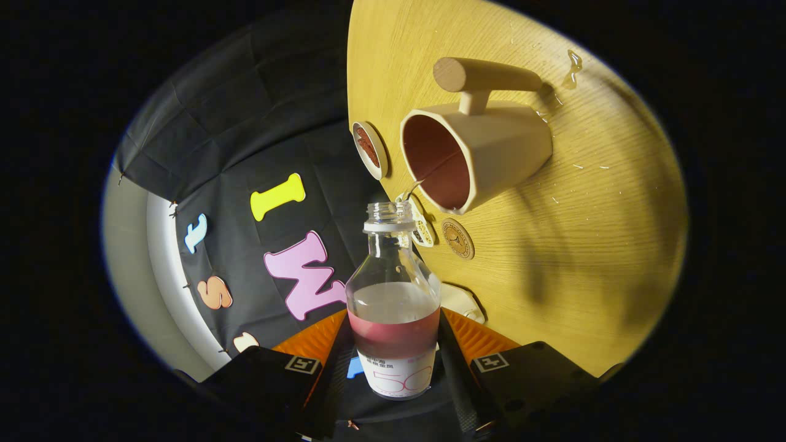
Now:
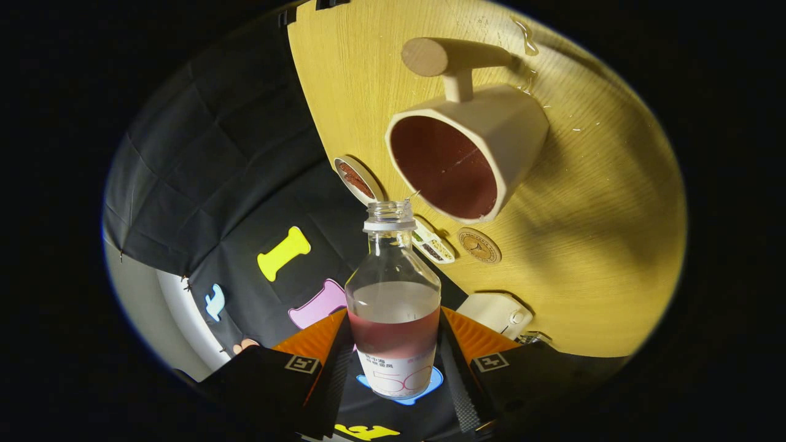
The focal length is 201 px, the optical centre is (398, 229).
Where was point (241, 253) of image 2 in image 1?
[236, 188]
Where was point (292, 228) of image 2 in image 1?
[293, 174]
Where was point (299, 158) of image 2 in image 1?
[321, 112]
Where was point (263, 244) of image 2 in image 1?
[261, 183]
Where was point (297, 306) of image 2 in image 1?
[274, 251]
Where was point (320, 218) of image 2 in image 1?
[323, 171]
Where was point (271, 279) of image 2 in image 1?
[258, 218]
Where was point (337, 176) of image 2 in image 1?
[351, 138]
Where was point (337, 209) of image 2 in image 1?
[342, 167]
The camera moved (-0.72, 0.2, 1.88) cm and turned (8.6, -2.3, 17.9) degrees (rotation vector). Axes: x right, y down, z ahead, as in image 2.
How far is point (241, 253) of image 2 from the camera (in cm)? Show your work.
Same point in image 1: (236, 188)
Lens distortion: too large to triangulate
Estimated depth ≈ 83.0 cm
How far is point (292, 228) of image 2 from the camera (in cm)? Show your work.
Same point in image 1: (293, 174)
Lens distortion: too large to triangulate
Estimated depth ≈ 85.5 cm
